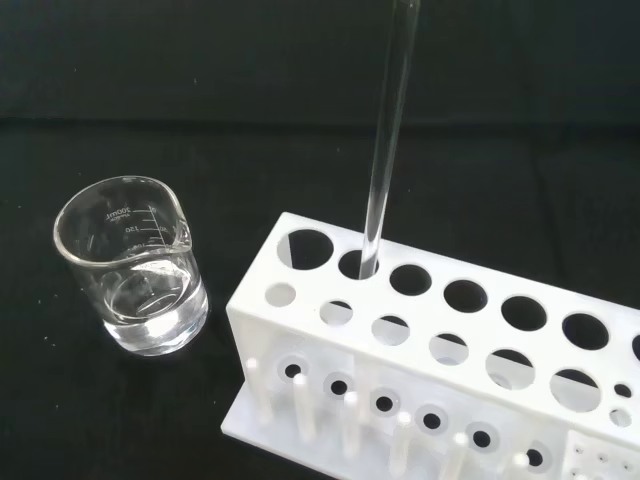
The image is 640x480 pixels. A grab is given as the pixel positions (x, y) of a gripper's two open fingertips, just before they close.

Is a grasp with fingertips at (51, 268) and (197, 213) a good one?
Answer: Yes

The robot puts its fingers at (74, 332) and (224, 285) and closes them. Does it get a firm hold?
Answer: No

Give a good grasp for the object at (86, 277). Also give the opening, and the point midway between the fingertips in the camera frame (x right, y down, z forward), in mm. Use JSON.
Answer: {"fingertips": [[54, 283], [204, 222]], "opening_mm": 89, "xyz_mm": [-111, 6, 356]}

